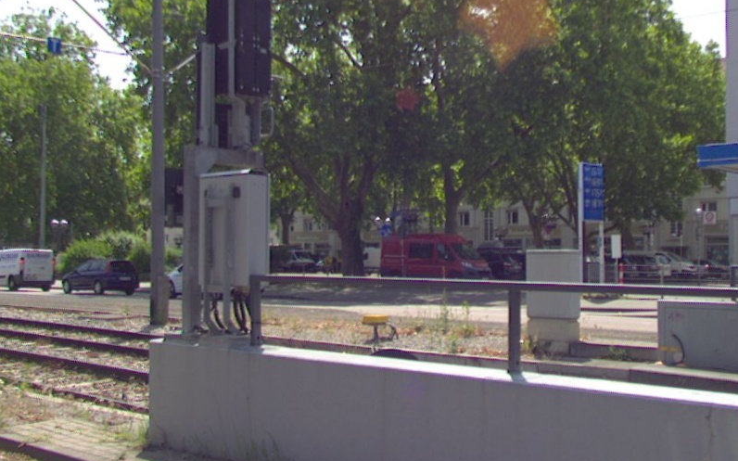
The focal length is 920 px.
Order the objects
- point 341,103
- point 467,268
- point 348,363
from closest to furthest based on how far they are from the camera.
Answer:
point 348,363
point 341,103
point 467,268

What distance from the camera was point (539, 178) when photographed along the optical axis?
56.1 meters

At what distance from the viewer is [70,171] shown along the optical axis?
3106 inches

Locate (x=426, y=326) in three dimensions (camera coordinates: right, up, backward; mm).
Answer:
(956, -1533, -15184)

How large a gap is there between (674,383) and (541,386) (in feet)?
6.34

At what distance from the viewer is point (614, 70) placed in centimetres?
4359

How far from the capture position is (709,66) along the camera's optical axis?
2401 inches

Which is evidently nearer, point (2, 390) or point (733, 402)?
point (733, 402)

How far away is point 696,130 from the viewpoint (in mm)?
57894

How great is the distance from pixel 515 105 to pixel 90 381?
35778mm

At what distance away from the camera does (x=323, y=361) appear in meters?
15.3

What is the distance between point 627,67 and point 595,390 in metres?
36.3

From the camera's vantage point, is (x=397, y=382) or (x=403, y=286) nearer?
(x=403, y=286)

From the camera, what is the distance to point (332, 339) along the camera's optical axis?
16.0 metres

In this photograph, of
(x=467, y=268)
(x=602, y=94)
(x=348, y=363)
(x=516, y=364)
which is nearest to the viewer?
(x=516, y=364)

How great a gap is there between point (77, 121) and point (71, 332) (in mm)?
61509

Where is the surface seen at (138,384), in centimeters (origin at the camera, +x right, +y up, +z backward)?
(-307, -200, -1248)

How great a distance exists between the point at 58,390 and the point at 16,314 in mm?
14713

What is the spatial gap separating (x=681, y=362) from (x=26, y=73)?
7062 centimetres

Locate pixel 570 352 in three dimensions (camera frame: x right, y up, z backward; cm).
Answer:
(291, -171, -1323)

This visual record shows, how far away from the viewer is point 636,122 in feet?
169

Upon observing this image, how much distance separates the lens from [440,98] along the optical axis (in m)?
52.6

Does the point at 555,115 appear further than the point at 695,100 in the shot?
No
